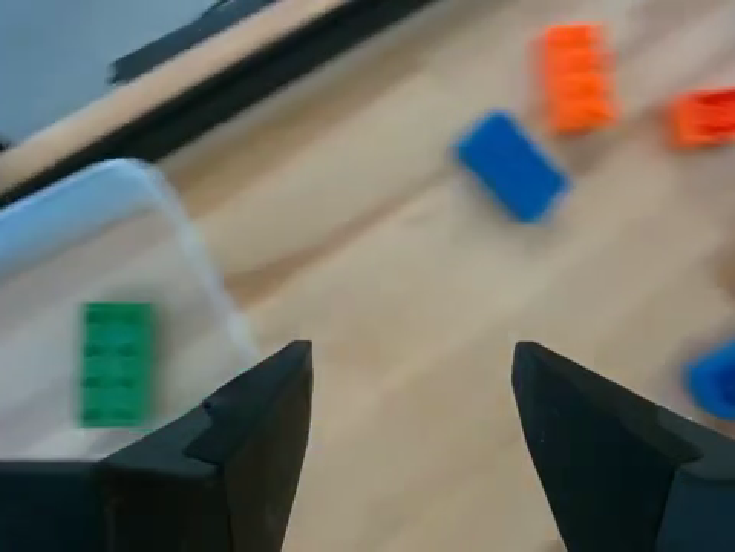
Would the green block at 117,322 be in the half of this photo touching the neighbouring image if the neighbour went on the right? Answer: no
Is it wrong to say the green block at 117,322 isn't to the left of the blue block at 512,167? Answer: yes
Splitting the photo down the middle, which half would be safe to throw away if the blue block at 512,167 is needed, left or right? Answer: left
